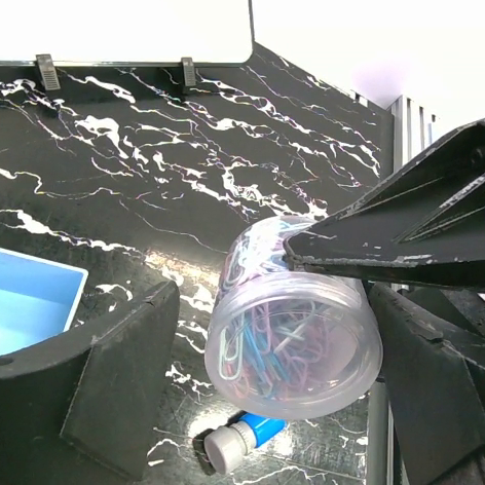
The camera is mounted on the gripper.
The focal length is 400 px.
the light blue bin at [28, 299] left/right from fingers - 19.3 cm left
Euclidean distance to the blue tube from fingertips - 22.4 cm
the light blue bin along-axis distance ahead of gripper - 8.1 cm
